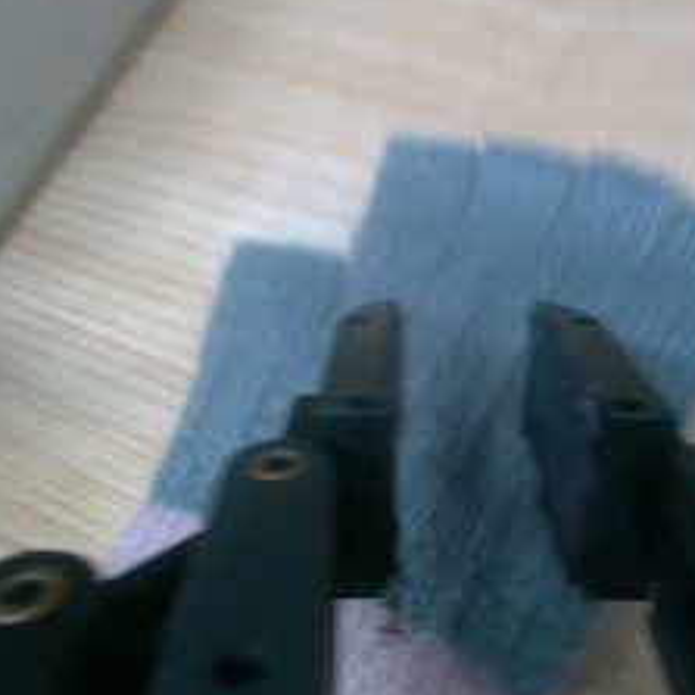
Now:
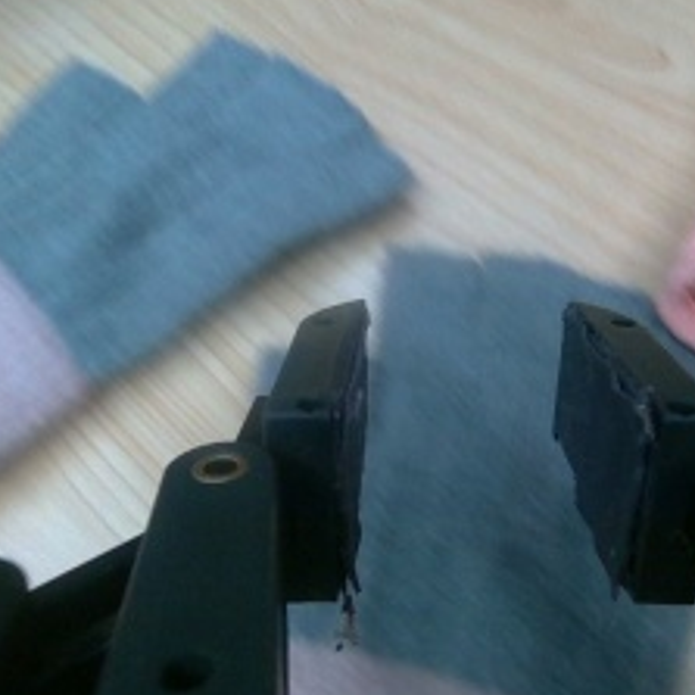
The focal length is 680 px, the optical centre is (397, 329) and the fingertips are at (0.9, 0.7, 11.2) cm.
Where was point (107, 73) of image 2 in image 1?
[292, 243]
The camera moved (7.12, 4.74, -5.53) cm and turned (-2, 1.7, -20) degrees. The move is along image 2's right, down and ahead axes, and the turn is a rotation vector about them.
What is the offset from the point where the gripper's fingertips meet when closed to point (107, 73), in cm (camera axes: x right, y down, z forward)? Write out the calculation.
In image 1: (292, 243)
Lens distortion: small
With the camera's turn undone = (292, 243) rotated by (2, -1.7, 20) degrees = (311, 184)
Disparity in x = 311 − 107 = 204 px
Pixels from centre = 311 − 397 = -86 px
Depth = (focal length × move right − pixels from centre × move ahead) ÷ disparity = (680 × 7.12 − (-86) × (-5.53)) ÷ 204 = (4841.6 − 475.58) ÷ 204 = 4366.02 ÷ 204 = 21.4 cm
Right of the camera = (x − centre x) × depth ÷ focal length = (107 − 397) × 21.4 ÷ 680 = -9.1 cm
Down from the camera = (y − centre y) × depth ÷ focal length = (73 − 329) × 21.4 ÷ 680 = -8.1 cm
From the fingertips = (right, down, depth) − fingertips = (-9.1, -8.1, 21.4) − (0.9, 0.7, 11.2) = (-10.0, -8.8, 10.2) cm
Between the fingers? no
